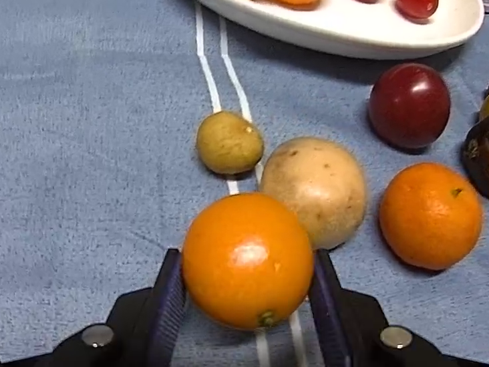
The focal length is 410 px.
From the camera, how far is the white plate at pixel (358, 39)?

194 millimetres

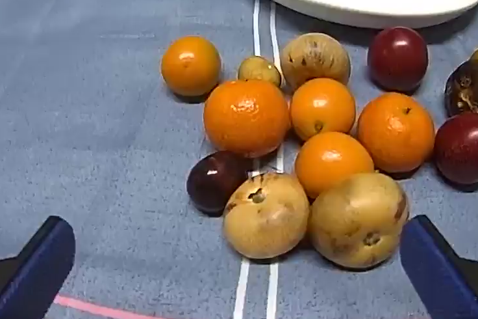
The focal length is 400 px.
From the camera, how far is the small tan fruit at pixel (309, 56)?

223 millimetres

